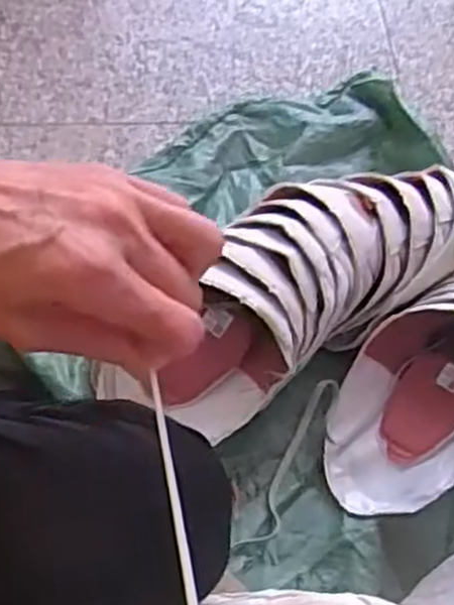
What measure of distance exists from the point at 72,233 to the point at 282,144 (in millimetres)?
610

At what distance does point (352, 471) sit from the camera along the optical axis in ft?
2.400

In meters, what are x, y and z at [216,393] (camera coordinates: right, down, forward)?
(-0.010, 0.085, 0.696)

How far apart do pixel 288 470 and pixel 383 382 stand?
128 mm

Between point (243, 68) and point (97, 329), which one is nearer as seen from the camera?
point (97, 329)

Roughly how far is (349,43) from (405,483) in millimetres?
526

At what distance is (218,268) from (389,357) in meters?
0.204

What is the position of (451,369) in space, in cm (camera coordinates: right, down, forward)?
(21.5, 6.5, 73.2)

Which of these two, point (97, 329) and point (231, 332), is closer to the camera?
point (97, 329)

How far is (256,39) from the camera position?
92.8cm

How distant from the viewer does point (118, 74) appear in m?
0.887

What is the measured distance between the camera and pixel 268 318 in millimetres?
655

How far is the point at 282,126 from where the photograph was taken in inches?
33.67

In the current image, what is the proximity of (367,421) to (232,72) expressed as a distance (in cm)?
43.6

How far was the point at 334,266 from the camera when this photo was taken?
68.9 centimetres

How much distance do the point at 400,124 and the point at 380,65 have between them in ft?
0.401

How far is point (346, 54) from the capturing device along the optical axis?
93.2 cm

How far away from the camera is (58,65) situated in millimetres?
882

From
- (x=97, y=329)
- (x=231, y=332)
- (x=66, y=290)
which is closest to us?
(x=66, y=290)

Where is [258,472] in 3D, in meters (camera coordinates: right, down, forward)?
(0.031, 0.164, 0.720)

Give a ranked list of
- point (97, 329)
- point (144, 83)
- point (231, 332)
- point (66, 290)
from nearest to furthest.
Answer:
point (66, 290)
point (97, 329)
point (231, 332)
point (144, 83)

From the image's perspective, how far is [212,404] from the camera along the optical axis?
27.27 inches
